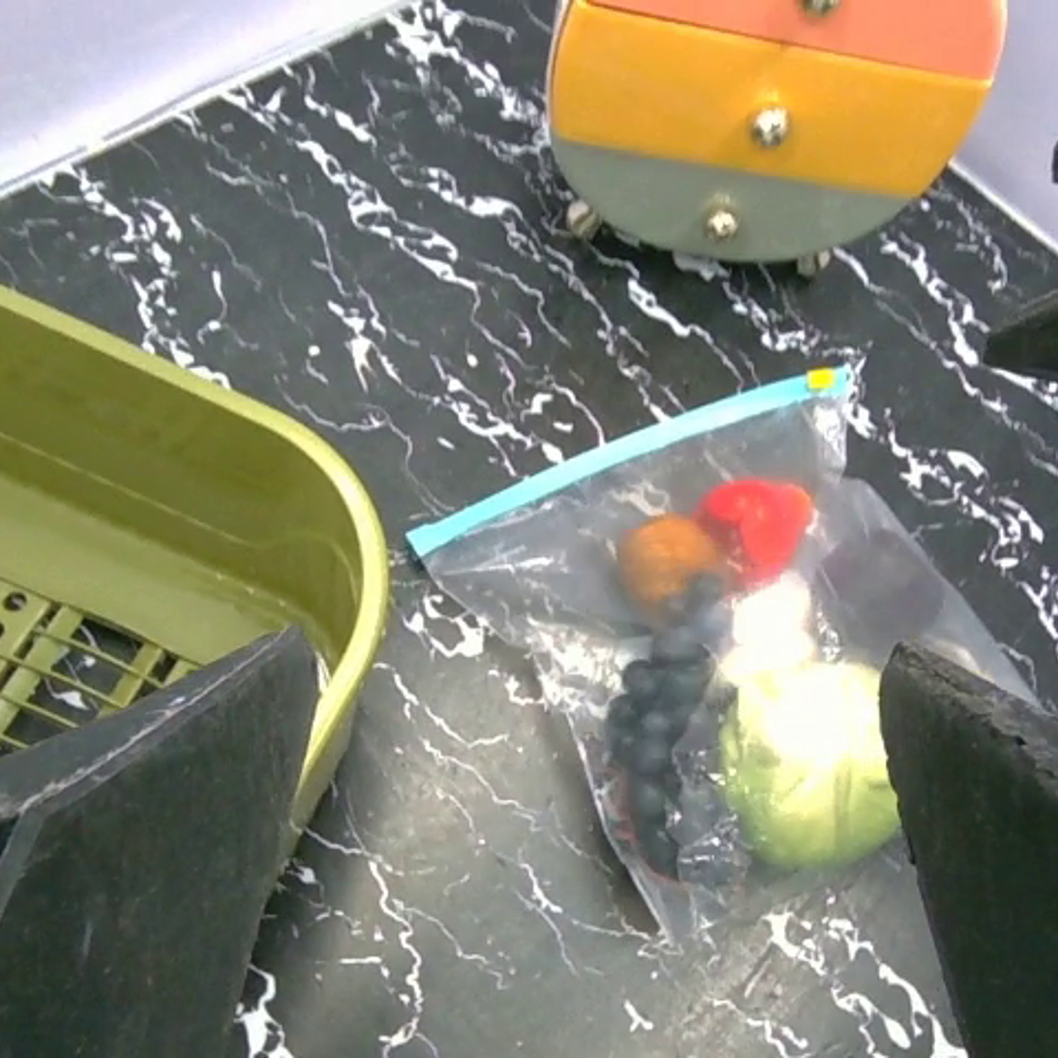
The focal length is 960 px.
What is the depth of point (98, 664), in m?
0.430
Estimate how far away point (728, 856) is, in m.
0.460
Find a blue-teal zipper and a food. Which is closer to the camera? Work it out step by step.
Blue-teal zipper: at (825, 384), depth ≈ 57.8 cm
Food: at (799, 739), depth ≈ 41.3 cm
Depths: 41.3 < 57.8
Closer to the camera: food
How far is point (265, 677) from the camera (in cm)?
13.1
